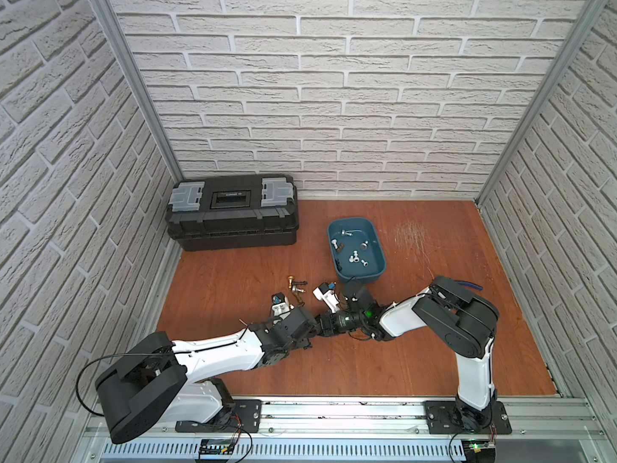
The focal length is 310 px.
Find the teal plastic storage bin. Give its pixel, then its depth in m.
(359, 254), 1.057 m
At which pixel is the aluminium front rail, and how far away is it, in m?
(307, 419), 0.767 m
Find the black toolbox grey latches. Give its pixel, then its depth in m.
(210, 212), 0.948 m
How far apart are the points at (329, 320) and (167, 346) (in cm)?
43.3
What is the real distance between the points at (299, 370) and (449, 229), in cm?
73.1
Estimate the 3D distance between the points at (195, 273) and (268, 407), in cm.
47.8
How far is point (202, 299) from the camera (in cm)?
95.8
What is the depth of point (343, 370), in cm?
82.9
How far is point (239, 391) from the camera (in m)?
0.798
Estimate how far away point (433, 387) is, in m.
0.806
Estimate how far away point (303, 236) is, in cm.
111.0
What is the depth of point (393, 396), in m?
0.795
